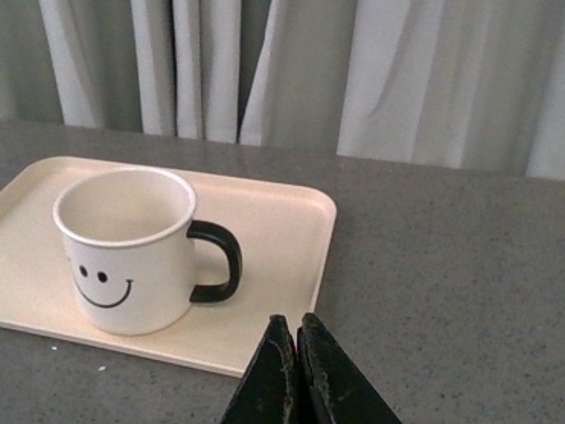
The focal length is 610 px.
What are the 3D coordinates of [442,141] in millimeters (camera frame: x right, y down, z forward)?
(160, -71, 617)

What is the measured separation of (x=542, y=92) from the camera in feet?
1.900

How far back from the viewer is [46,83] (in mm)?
704

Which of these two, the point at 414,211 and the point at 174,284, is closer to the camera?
the point at 174,284

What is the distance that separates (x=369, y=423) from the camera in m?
0.074

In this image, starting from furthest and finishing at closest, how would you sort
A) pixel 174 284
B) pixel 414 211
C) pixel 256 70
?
pixel 256 70
pixel 414 211
pixel 174 284

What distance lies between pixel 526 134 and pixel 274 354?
0.588 metres

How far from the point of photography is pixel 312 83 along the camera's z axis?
0.624 m

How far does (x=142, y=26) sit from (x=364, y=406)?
585 millimetres

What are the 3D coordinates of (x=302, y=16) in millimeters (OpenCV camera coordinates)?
(18, -186, 571)

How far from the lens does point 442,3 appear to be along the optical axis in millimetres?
513

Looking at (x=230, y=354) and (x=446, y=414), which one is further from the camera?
(x=230, y=354)

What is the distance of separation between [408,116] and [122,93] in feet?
1.057

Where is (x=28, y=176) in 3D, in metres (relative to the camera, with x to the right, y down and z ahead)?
(-0.253, -0.036, 0.587)

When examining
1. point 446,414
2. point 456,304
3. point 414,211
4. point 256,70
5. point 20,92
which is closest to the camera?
point 446,414

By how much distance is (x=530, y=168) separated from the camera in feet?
2.047

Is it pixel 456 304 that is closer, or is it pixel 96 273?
pixel 96 273

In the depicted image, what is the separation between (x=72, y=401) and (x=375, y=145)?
0.388 metres

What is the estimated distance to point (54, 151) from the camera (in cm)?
65.3

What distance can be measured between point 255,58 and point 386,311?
0.974ft

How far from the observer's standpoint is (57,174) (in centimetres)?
60.7

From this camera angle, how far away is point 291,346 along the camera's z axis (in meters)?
0.089

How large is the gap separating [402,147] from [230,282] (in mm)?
276
